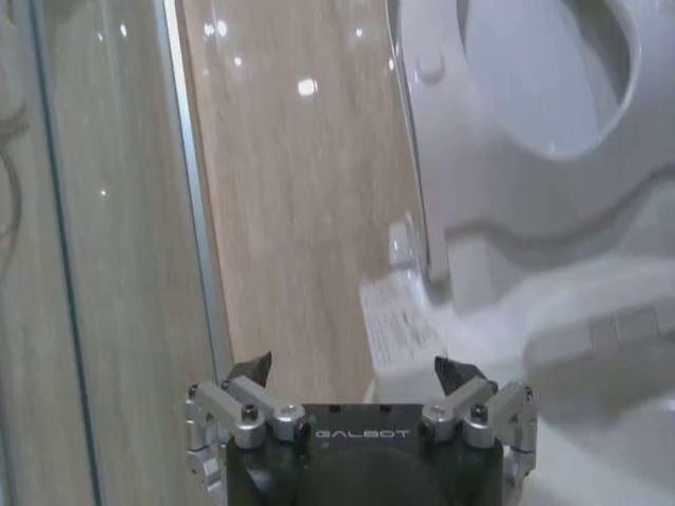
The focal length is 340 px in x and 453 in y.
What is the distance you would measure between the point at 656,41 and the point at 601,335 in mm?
274

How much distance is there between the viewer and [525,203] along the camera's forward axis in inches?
17.10

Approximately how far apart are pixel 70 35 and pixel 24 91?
14.1cm

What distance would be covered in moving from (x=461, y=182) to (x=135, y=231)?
2.160 ft

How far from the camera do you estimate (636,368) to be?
15.67 inches

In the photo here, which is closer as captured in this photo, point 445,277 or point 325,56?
point 445,277

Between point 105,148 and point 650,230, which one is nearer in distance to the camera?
point 650,230

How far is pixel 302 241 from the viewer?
30.30 inches

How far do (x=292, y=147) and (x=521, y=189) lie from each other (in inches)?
20.03

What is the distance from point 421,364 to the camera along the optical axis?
0.293 meters

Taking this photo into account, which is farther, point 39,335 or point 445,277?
point 39,335

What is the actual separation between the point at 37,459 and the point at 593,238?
1.082m

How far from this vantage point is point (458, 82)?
42.4 cm

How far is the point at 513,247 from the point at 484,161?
98mm

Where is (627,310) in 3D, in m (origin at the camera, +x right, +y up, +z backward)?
(0.342, -0.048, -0.399)

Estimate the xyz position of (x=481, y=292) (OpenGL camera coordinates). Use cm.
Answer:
(18.6, -3.5, -44.4)

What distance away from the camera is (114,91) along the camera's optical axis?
754 millimetres

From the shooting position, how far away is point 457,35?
43.7cm

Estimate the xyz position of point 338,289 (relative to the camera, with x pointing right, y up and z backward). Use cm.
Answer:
(-0.4, -5.3, -75.5)

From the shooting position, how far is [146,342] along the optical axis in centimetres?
72.7

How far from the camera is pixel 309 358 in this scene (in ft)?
2.429
